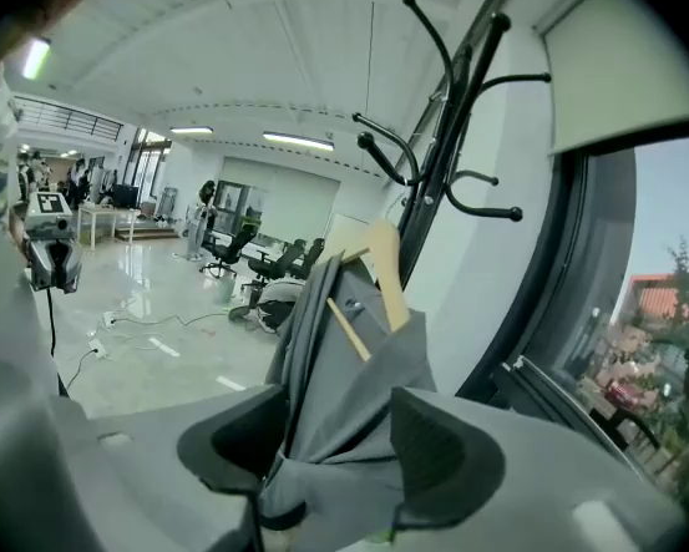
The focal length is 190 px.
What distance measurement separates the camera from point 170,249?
3.15 meters

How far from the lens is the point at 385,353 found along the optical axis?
159mm

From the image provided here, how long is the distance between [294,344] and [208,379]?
4.285 feet

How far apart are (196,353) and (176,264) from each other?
236.2 centimetres

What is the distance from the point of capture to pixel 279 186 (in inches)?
164.96

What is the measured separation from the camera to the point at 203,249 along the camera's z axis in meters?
3.41

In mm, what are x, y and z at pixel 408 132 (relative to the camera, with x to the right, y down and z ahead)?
(776, -1749, 1966)

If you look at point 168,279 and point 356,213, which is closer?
point 168,279

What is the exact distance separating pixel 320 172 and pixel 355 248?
4.50m

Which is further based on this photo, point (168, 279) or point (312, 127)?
point (312, 127)

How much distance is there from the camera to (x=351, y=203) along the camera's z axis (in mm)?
4175

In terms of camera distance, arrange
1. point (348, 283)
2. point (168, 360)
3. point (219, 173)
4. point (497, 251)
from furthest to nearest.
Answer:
point (219, 173) > point (168, 360) > point (497, 251) > point (348, 283)

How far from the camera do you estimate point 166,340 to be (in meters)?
1.21

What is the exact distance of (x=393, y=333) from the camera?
0.533 ft

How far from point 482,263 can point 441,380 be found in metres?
0.37

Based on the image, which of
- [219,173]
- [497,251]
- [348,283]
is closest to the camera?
[348,283]

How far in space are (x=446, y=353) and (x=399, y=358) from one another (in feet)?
1.47

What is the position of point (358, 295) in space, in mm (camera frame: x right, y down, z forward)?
(20, 29, 268)

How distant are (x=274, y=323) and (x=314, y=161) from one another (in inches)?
150.61

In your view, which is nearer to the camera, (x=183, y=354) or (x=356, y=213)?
(x=183, y=354)

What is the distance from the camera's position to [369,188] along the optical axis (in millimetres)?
4141

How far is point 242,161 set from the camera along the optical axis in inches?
159.18

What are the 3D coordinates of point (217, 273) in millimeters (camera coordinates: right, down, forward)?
(-2292, -79, 3001)
